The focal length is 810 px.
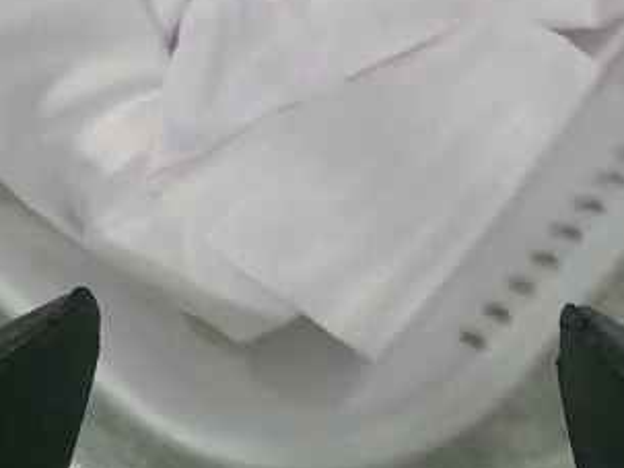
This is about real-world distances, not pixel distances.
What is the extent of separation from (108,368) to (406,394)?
0.091 m

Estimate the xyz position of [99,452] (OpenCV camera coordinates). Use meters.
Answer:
(-0.099, 0.102, 0.384)

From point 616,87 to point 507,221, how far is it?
0.074 m

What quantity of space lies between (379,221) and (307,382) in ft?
0.227

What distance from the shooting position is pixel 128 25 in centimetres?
31.9

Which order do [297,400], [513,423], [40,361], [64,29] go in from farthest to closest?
[513,423]
[64,29]
[297,400]
[40,361]

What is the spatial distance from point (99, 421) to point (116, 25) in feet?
0.603

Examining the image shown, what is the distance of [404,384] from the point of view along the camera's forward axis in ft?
0.837

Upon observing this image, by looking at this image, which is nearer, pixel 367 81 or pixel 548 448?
pixel 367 81

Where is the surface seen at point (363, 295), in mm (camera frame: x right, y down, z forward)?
(20, 24, 310)

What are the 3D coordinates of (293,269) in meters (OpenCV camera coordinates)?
(-0.007, 0.013, 0.309)

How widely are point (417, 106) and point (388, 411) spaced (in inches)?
5.56

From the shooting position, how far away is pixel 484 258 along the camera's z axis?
30.0 cm

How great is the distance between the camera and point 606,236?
25.4 cm

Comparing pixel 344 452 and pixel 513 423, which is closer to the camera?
pixel 344 452

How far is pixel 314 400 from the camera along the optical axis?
271 millimetres

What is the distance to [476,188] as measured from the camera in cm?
32.5

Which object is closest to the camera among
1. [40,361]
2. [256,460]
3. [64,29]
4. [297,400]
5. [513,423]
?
[40,361]

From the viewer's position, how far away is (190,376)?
26.8cm

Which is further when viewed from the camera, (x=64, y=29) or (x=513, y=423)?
(x=513, y=423)

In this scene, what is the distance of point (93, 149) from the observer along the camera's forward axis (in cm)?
32.0

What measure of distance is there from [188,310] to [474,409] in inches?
4.81

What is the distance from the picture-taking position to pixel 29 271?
256 mm
